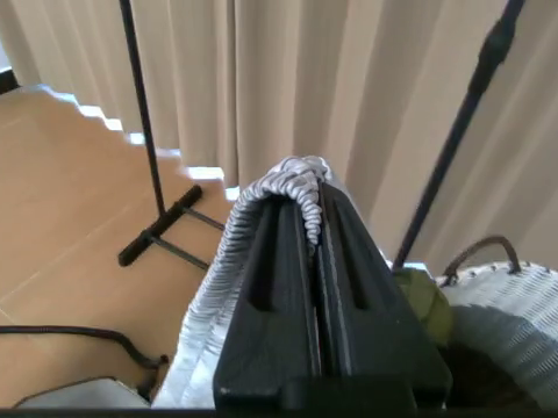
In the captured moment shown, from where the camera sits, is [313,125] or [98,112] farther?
[98,112]

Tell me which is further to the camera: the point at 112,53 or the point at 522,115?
the point at 112,53

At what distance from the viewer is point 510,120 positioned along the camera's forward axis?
0.780 m

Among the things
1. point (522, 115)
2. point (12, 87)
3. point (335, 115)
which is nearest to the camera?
point (522, 115)

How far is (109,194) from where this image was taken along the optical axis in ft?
4.227

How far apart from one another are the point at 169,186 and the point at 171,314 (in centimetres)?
49.6

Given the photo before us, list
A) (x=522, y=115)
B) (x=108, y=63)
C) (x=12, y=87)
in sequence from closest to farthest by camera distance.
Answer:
(x=522, y=115), (x=108, y=63), (x=12, y=87)

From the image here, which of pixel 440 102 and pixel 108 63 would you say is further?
pixel 108 63

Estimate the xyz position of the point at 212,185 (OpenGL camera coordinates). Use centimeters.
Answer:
(-23.5, 8.5, -135.0)

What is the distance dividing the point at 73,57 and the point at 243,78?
0.733 m

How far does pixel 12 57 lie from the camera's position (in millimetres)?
1502

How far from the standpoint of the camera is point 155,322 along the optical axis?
988 millimetres

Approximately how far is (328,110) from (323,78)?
0.092 meters

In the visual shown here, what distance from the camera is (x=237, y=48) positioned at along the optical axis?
93.8 centimetres

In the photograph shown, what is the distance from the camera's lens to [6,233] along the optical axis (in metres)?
1.142

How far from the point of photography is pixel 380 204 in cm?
108.2

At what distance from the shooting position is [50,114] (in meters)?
1.573

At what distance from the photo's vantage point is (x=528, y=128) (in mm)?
774

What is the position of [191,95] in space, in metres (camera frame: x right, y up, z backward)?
(-0.255, 0.331, -1.107)

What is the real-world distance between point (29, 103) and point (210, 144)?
0.961 m

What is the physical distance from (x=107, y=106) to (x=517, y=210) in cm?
136.0

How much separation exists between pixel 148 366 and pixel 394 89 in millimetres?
860

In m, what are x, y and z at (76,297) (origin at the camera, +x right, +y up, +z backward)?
(-0.543, -0.238, -1.011)
